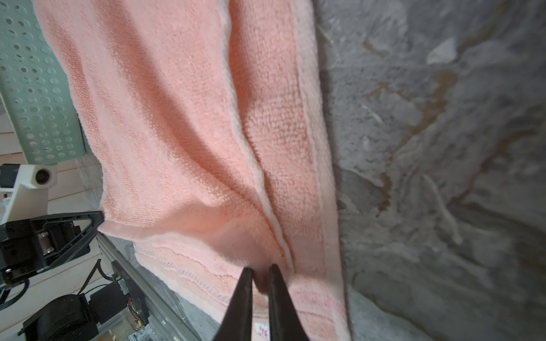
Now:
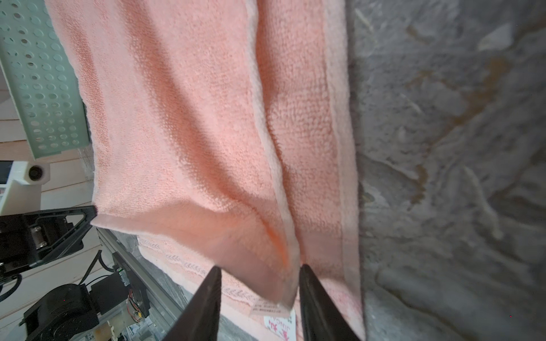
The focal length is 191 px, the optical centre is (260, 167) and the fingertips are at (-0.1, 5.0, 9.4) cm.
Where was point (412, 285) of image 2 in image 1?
[386, 289]
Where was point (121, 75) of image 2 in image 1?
[110, 84]
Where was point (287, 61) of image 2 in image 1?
[263, 68]
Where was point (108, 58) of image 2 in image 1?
[98, 68]
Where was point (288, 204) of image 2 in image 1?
[272, 209]
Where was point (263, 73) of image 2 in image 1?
[241, 81]
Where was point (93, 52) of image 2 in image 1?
[82, 62]
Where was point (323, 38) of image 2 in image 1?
[295, 45]
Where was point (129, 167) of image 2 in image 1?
[128, 173]
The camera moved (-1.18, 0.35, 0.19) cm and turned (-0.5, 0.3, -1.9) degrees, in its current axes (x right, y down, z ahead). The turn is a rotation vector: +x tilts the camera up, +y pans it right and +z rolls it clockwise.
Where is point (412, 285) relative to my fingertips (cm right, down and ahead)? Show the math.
Match in image 1: (386, 289)
Lens distortion: small
Without the rotation = (386, 289) rotated by (0.5, -0.3, 1.9) degrees = (380, 290)
Shift in x = 380 − 412 = -32 px
Pixels from centre = 380 − 260 = 120 px
Depth = (focal length × move right − pixels from centre × move ahead) ÷ shift = (191 × (-1.18) − 120 × 0.19) ÷ (-32) = (-225.38 − 22.8) ÷ (-32) = -248.18 ÷ (-32) = 7.8 cm
Right of the camera ≈ 6.2 cm
Down from the camera ≈ 4.5 cm
From the fingertips = (right, down, depth) − fingertips = (6.2, 4.5, 7.8) − (-0.1, 5.0, 9.4) = (6.3, -0.5, -1.6) cm
Between the fingers? no
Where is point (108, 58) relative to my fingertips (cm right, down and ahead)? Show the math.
Match in image 1: (98, 68)
Lens distortion: small
Without the rotation = (98, 68) rotated by (0.5, -0.3, 1.9) degrees = (99, 60)
Shift in x = 99 − 108 = -9 px, too small to triangulate
Estimated depth ≈ 16.3 cm
Right of the camera ≈ -12.9 cm
Down from the camera ≈ -8.7 cm
From the fingertips = (right, down, depth) − fingertips = (-12.9, -8.7, 16.3) − (-0.1, 5.0, 9.4) = (-12.8, -13.7, 6.9) cm
Between the fingers? no
